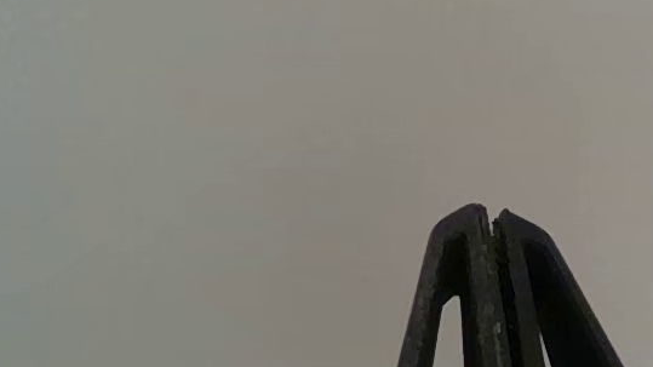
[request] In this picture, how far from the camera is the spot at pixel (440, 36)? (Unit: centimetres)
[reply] roughly 19.5 cm
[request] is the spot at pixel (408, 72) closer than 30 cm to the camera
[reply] yep
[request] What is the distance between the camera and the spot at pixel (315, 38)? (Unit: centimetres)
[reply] roughly 19.7 cm
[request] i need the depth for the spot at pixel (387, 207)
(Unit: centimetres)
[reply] roughly 22.6 cm
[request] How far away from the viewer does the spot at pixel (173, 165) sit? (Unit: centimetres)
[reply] roughly 22.2 cm
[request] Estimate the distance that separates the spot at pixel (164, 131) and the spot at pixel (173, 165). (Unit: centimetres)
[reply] roughly 1.0 cm
